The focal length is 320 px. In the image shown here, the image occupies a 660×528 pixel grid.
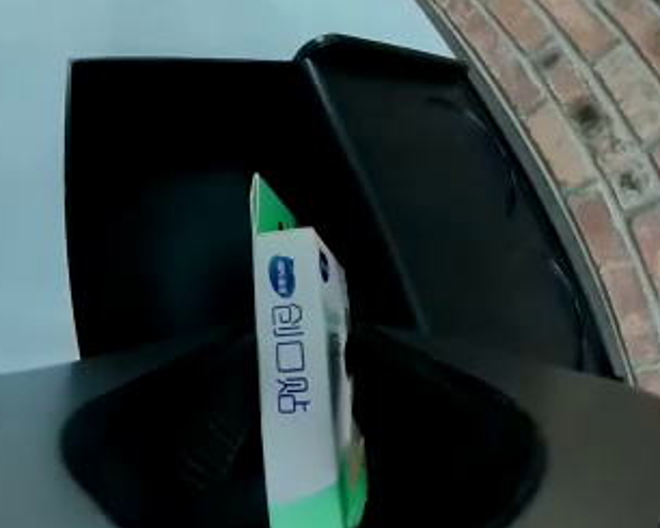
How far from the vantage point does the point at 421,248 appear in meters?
0.136

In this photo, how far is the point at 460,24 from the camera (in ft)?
1.292

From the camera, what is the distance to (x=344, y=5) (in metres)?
0.285

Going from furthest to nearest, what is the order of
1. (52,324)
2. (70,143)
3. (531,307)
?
(531,307)
(52,324)
(70,143)

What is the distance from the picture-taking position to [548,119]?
1.155 feet

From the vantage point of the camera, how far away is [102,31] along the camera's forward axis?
149 millimetres

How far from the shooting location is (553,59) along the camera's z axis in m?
0.317

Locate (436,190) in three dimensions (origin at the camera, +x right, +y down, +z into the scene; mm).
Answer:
(52, -33, 151)

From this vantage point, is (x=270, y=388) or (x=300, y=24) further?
(x=300, y=24)

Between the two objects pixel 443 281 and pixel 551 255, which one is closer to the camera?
pixel 443 281

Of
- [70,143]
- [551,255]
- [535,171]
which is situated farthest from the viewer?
[535,171]

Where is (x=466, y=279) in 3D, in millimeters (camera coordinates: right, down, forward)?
(60, 8, 143)

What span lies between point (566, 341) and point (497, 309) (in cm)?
6.4

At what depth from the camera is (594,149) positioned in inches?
12.65

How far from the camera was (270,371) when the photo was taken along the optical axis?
0.097 meters

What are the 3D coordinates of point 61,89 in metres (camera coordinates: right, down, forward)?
(-0.154, -0.089, 0.132)

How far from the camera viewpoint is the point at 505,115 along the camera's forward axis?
1.263ft

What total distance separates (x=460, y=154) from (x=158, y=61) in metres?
0.159

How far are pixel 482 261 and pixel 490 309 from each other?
0.022 metres

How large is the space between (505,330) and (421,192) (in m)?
0.075

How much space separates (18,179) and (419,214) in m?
0.192

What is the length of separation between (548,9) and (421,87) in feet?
1.096

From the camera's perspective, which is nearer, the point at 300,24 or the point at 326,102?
the point at 326,102
